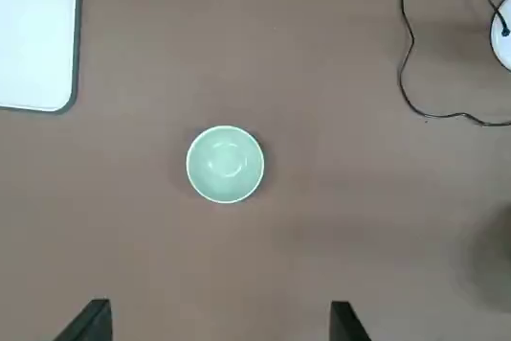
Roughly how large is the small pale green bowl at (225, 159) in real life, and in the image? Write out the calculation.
Physical size: about 12.4 cm
Opposite edges: (225, 125), (225, 203)
Size in pixels = 203 - 125 = 78 px
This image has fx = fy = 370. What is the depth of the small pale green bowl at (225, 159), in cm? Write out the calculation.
Distance from the camera = focal length * physical size / size in pixels = 370 * 12.4 / 78 = 58.8 cm
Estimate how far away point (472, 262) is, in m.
0.650
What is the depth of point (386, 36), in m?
0.601
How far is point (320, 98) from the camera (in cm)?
61.6
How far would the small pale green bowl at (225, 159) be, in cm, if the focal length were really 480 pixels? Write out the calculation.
Distance from the camera = focal length * physical size / size in pixels = 480 * 12.4 / 78 = 76.3 cm
